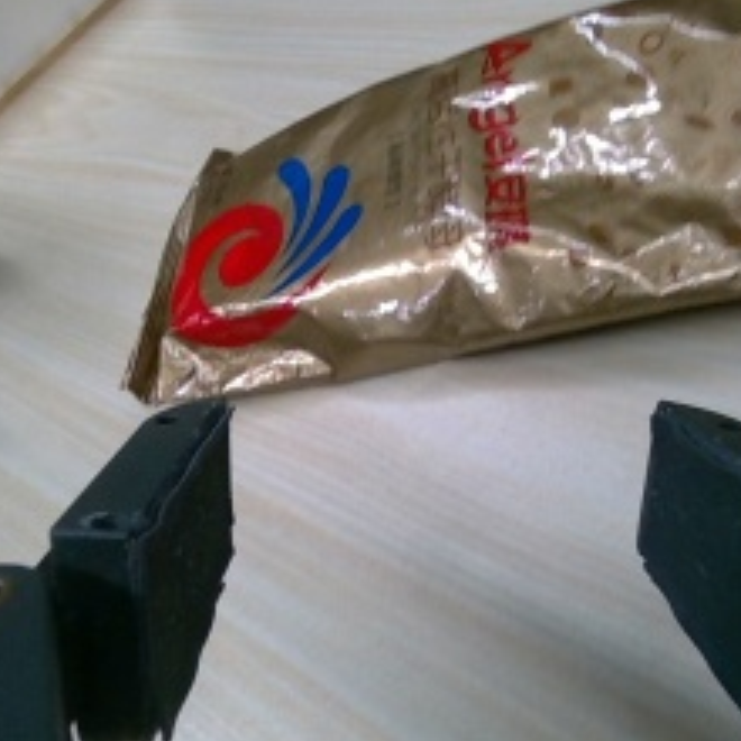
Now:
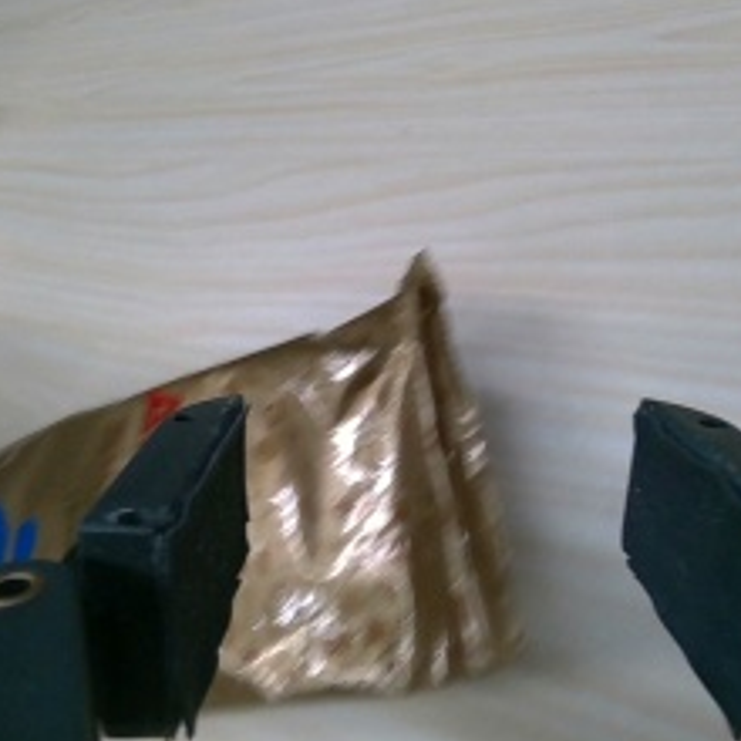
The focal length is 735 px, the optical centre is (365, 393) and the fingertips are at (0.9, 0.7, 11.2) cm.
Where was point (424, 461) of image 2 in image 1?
out of view
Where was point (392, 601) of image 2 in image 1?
out of view
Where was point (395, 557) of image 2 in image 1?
out of view
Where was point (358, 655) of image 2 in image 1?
out of view
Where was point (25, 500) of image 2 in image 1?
[331, 152]
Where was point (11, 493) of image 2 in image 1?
[314, 148]
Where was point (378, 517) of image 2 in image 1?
out of view
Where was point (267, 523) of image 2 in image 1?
[639, 143]
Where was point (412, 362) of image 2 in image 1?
out of view
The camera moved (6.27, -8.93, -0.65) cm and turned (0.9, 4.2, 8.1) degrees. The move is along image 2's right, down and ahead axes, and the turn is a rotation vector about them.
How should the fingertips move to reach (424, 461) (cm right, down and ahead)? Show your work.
Same point in image 1: out of view, so can't triangulate
Depth ≈ 15.4 cm
Right of the camera = (x − centre x) × depth / focal length = (424 − 365) × 15.4 / 735 = 1.2 cm
Down from the camera = (y − centre y) × depth / focal length = (461 − 393) × 15.4 / 735 = 1.4 cm
Offset = (right, down, depth) − fingertips = (1.2, 1.4, 15.4) − (0.9, 0.7, 11.2) = (0.3, 0.7, 4.2) cm
Between the fingers? no
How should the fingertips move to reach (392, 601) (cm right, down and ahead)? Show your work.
Same point in image 1: out of view, so can't triangulate
Depth ≈ 15.0 cm
Right of the camera = (x − centre x) × depth / focal length = (392 − 365) × 15.0 / 735 = 0.6 cm
Down from the camera = (y − centre y) × depth / focal length = (601 − 393) × 15.0 / 735 = 4.2 cm
Offset = (right, down, depth) − fingertips = (0.6, 4.2, 15.0) − (0.9, 0.7, 11.2) = (-0.3, 3.5, 3.8) cm
Between the fingers? no
